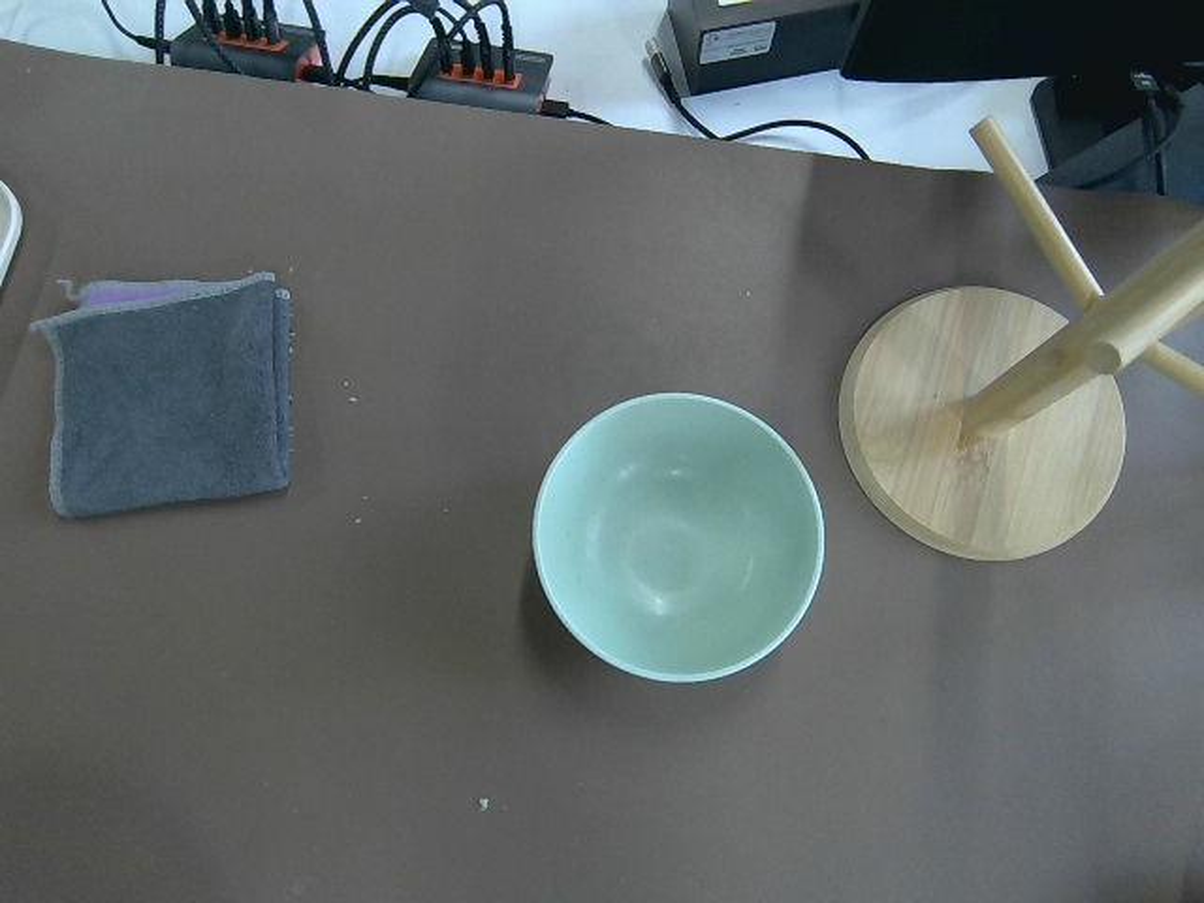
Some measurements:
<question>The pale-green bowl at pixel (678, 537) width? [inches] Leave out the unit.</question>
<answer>5.3</answer>
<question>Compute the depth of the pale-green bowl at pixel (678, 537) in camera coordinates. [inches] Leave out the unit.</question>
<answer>17.6</answer>
